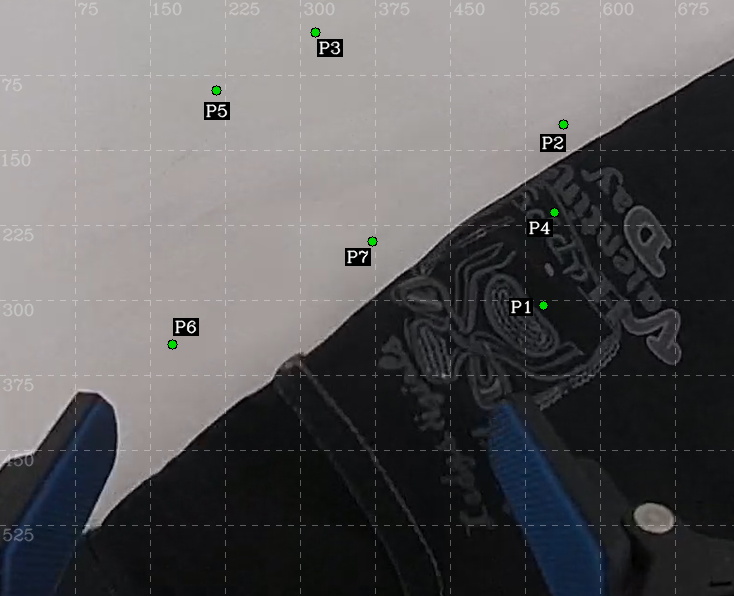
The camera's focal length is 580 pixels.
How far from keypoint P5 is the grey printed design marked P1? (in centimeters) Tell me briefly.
About 16.4cm.
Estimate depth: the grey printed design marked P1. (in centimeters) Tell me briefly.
About 17.9cm from the camera.
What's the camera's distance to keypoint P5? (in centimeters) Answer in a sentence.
The camera is 23.6cm from keypoint P5.
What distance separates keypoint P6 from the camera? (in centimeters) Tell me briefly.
About 20.7cm.
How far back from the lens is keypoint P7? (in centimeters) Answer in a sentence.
The depth is 21.0cm.
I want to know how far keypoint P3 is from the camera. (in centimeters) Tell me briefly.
23.9cm.
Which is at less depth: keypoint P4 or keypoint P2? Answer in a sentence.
Keypoint P4 sits closer.
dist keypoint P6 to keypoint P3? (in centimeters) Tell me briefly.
14.9cm or so.
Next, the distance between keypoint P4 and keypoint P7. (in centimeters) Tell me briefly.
Roughly 6.6cm.
